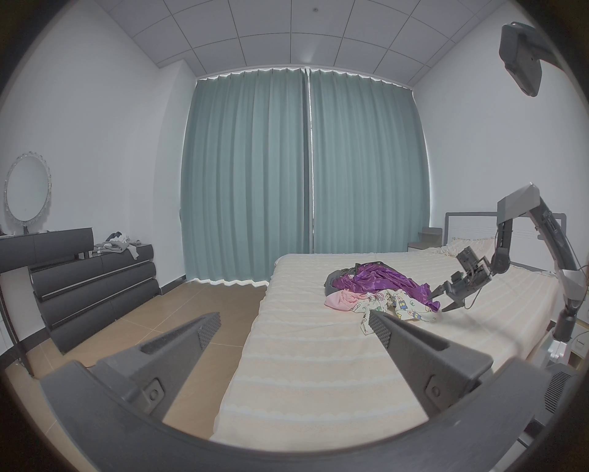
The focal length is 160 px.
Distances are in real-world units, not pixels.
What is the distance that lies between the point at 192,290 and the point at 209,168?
4.739 feet

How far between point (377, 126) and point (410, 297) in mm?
2122

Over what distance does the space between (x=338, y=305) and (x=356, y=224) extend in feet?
4.62

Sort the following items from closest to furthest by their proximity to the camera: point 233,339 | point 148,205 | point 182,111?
1. point 233,339
2. point 148,205
3. point 182,111

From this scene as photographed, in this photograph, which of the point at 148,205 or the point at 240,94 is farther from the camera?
the point at 240,94

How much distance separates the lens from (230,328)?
1018 millimetres

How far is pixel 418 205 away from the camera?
1.80m

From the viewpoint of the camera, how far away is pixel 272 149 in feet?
5.50

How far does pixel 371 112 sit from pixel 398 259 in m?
1.89

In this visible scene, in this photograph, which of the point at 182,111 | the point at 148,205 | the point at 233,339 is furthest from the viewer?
the point at 182,111

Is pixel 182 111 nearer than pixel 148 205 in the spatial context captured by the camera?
No

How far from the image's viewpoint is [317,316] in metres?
0.51

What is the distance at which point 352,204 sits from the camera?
1756 millimetres

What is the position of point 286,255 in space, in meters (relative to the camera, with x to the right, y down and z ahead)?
(-0.059, 0.186, 1.538)

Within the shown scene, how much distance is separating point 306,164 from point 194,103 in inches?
72.61

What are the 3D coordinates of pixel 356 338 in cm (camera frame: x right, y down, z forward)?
(18.0, 29.0, 38.3)

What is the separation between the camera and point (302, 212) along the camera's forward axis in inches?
68.80

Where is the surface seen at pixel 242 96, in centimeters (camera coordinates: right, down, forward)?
(-65.2, -179.7, 159.0)

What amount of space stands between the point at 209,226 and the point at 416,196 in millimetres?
2700

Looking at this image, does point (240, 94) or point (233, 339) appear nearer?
point (233, 339)

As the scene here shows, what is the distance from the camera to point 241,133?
64.85 inches

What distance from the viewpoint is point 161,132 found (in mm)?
1220

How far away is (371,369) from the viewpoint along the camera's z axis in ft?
0.88
